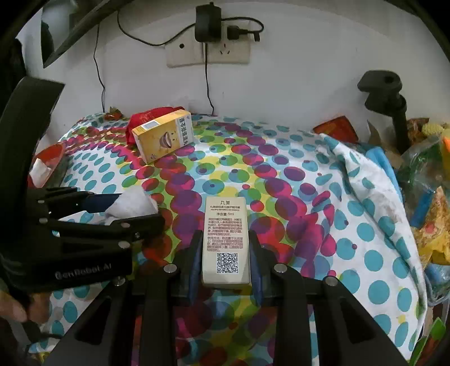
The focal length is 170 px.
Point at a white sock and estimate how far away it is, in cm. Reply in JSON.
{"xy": [132, 203], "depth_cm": 14.5}
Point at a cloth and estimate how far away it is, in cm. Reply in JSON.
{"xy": [365, 180], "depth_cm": 15.4}
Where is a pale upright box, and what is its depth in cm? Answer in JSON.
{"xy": [225, 239], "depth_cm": 10.4}
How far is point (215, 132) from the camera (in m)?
0.284
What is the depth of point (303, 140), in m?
0.262
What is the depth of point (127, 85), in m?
0.333
